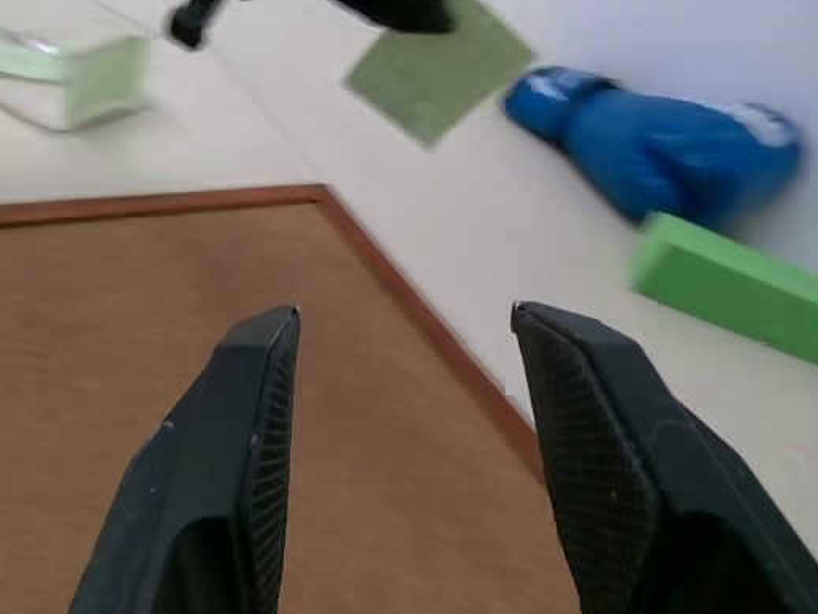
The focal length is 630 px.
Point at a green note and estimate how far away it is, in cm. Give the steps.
Position in the image: (425, 81)
Endpoints: (393, 121), (489, 10)
Apparent span = √((489 − 393)² + (121 − 10)²) = 147 px
Physical span ≈ 6.4 cm
Depth = focal length × physical span ÷ apparent span = 630 × 6.4 ÷ 147 = 27.4 cm
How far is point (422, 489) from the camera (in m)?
0.267
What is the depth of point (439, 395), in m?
0.314
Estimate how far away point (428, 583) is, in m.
0.236
